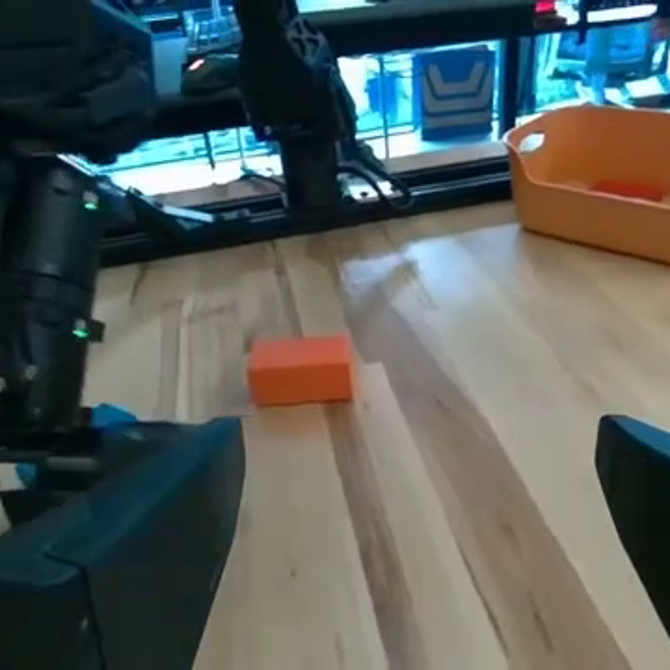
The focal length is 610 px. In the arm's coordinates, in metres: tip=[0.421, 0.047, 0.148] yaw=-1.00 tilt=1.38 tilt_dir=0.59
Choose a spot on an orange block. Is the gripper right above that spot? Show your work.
Orange block: pixel (298, 369)
Going straight down, the gripper lands: below the picture
Error right in the picture ~ -0.064 m
Error up in the picture ~ 0.207 m
Picture right, in the arm's axes = (cos(yaw), sin(yaw)) = (cos(-1.00), sin(-1.00)) = (0.540, -0.841)
Picture up, in the arm's axes = (-sin(yaw), cos(yaw)) = (0.841, 0.540)
Move = error right * picture right + error up * picture up = -0.064 * (0.540, -0.841) + 0.207 * (0.841, 0.540) = (0.140, 0.166) m
New position = tip + move = (0.421, 0.047) + (0.140, 0.166) = (0.561, 0.213) m
Length of the move = sqrt(0.140**2 + 0.166**2) = 0.217 m
Lined up (within 0.02 m)? 0.217 >= 0.02, so no
